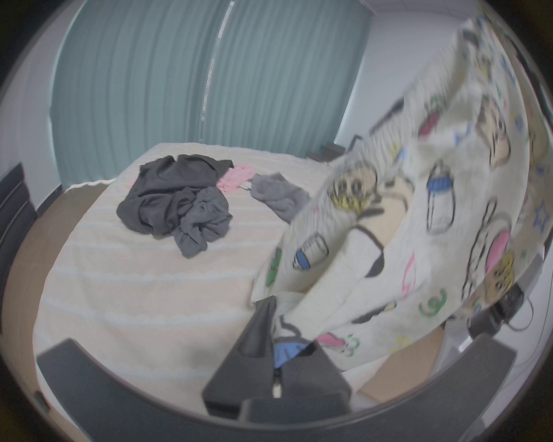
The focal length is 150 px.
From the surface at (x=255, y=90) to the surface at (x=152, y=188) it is 144.0 centimetres.
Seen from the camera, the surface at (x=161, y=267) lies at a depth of 22.9 centimetres.
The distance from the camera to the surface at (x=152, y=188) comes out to 27.7 centimetres.
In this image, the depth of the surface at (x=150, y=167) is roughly 33.3 centimetres.
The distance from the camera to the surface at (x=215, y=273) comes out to 25.7 centimetres.
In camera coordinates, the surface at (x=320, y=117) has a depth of 157.5 centimetres.
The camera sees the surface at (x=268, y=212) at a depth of 47.1 centimetres.
